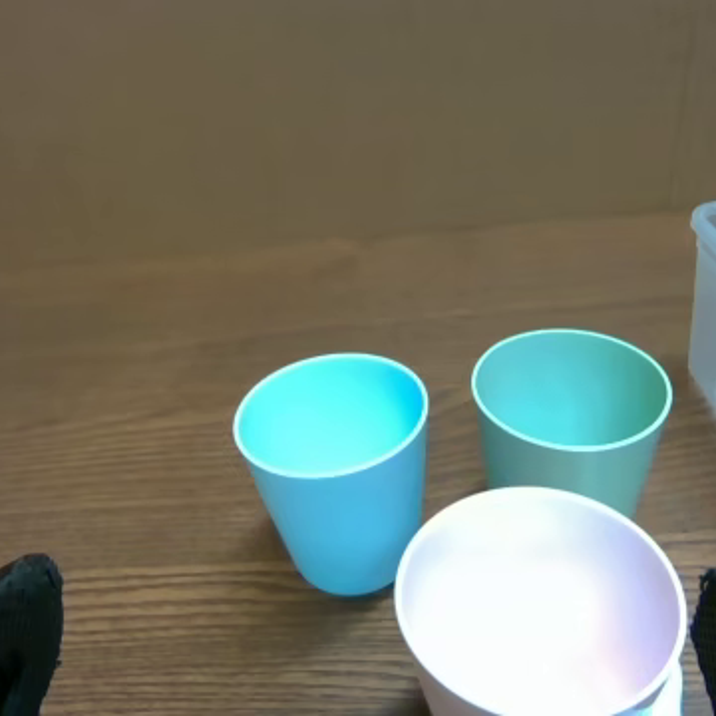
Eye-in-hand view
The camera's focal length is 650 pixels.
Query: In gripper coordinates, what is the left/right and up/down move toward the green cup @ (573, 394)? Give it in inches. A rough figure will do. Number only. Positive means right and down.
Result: 3, 3
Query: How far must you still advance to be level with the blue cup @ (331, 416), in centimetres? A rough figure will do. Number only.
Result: 18
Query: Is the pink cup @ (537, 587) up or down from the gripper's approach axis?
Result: down
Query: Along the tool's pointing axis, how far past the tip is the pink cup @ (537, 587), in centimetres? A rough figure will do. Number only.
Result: 9
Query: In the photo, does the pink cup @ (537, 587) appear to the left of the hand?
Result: No.
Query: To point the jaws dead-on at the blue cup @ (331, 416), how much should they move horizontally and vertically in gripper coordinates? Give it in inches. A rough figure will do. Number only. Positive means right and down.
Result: -1, 3
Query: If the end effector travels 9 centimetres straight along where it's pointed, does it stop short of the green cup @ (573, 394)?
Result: Yes.
